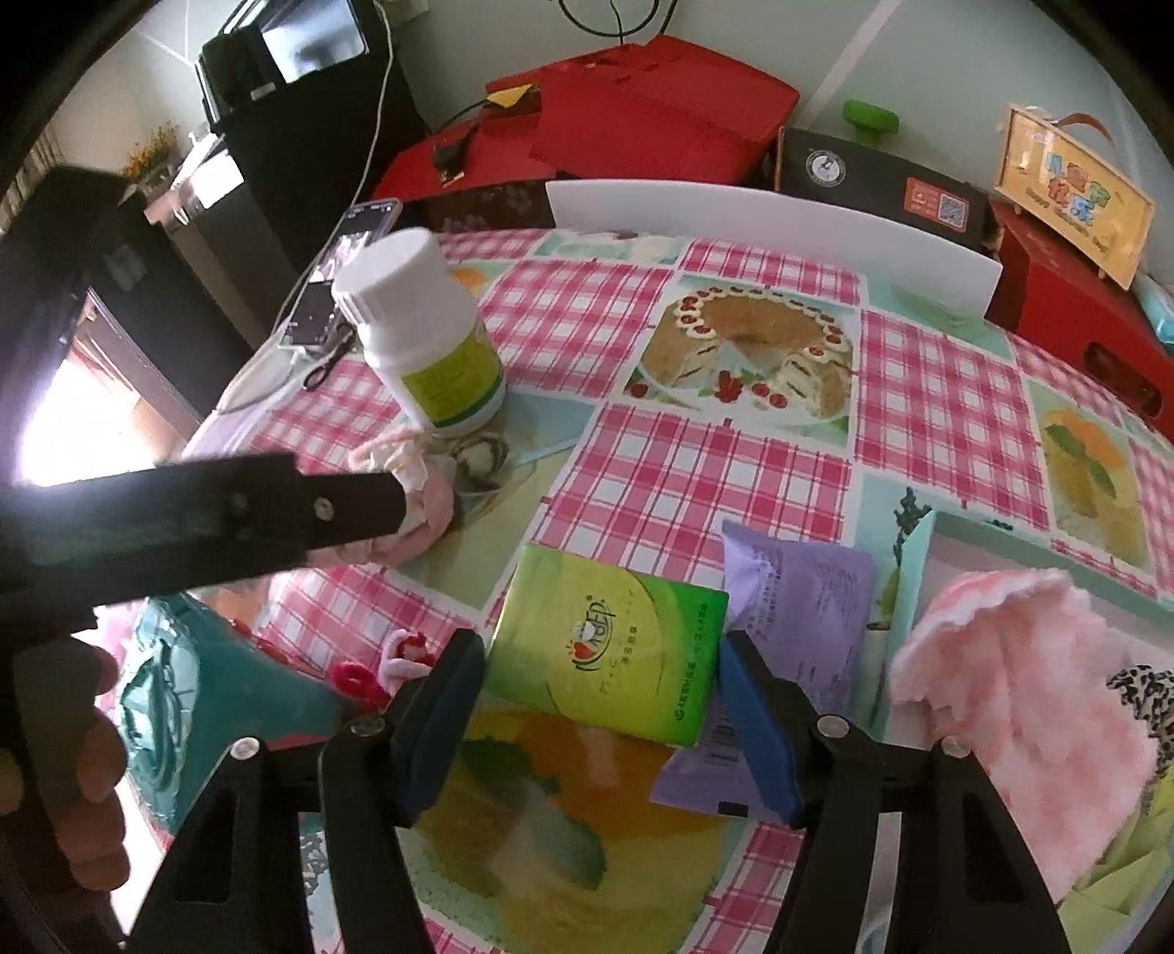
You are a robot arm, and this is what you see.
Would nudging the camera leftward bring the purple packet at (800,601) closer to the middle of the view?
Answer: no
Suppose a straight sweep across the picture passes the purple packet at (800,601) and then the green tissue pack. Does it end on the left or right side?
Answer: left
